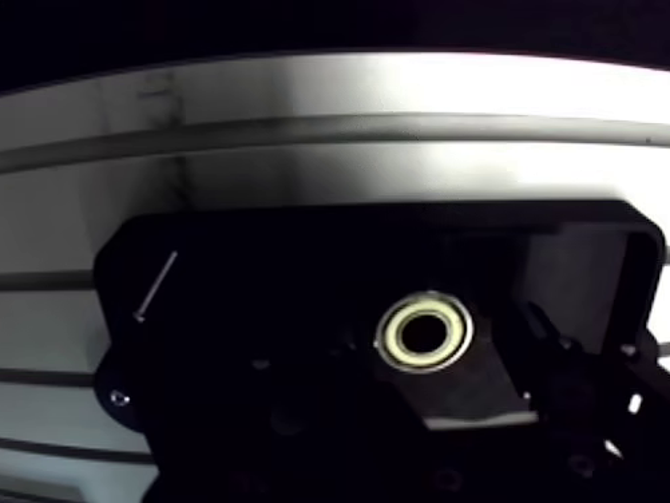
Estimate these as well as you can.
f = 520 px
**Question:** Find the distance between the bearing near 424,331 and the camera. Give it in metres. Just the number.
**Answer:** 0.176

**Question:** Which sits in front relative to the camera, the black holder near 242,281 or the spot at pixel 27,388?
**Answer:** black holder near 242,281

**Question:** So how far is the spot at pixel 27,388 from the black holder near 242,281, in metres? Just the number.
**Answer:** 0.130

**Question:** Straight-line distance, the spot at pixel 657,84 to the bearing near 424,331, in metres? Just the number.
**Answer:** 0.123

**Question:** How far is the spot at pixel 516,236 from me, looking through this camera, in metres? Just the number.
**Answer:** 0.169

